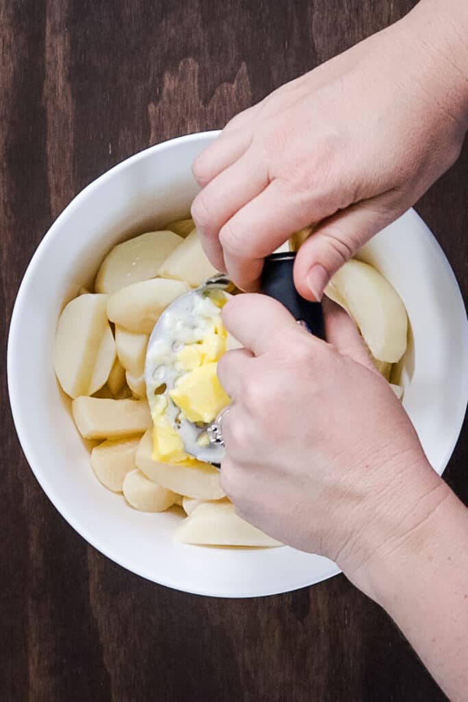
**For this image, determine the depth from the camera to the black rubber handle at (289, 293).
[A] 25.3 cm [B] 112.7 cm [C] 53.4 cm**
[C]

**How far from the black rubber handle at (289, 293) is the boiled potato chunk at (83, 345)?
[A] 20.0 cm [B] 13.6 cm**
[B]

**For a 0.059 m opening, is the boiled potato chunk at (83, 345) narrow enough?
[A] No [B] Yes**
[B]

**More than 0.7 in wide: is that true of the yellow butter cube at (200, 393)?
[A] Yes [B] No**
[A]

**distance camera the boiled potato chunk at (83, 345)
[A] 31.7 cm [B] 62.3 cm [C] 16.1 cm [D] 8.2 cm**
[B]

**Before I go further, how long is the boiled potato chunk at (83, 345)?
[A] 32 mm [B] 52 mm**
[B]

